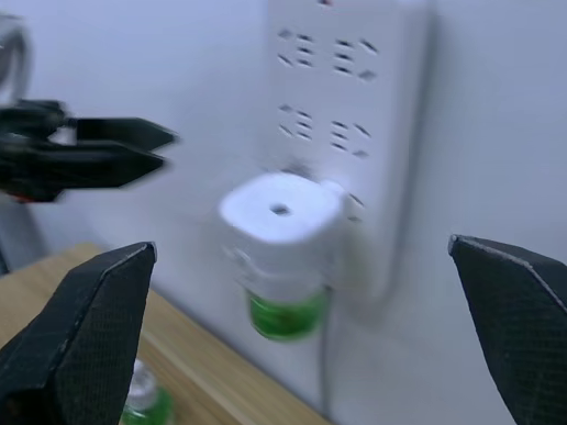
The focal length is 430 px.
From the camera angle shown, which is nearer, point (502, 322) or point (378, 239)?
point (502, 322)

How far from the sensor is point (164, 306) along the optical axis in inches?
20.33

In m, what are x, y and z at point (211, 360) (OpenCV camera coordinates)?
(-0.075, 0.155, 0.445)

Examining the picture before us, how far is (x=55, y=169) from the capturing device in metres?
0.248

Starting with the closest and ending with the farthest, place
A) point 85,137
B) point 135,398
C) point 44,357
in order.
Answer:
point 44,357, point 85,137, point 135,398

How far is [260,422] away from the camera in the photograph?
0.382 m

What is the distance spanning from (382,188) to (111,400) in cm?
18.0

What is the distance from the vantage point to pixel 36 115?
26.1 centimetres

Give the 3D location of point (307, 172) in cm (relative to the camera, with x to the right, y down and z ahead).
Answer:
(1.4, -2.3, 25.7)

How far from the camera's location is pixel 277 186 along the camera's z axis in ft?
0.786

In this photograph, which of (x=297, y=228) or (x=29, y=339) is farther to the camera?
(x=297, y=228)

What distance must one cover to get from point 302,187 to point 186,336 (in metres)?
0.306

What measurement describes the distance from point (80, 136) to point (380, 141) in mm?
206

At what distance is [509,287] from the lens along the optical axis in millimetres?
82

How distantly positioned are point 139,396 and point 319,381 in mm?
169

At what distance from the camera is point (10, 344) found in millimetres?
61

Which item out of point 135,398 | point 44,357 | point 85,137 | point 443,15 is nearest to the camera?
point 44,357

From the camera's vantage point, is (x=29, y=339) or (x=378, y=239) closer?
(x=29, y=339)

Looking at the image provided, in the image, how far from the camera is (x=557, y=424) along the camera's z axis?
0.223ft

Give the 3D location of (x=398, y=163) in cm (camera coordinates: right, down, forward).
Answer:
(5.7, -2.4, 21.8)

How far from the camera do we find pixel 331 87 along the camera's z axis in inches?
8.67

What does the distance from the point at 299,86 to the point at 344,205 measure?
71mm
